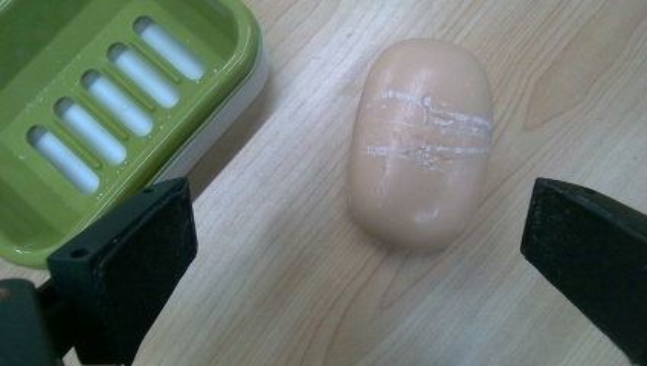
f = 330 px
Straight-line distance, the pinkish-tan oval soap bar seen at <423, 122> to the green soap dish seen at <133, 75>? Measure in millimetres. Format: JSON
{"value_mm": 134}
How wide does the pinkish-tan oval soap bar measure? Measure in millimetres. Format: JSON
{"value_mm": 55}
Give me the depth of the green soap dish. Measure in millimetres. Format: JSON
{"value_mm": 154}
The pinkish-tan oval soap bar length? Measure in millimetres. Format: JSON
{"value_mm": 89}
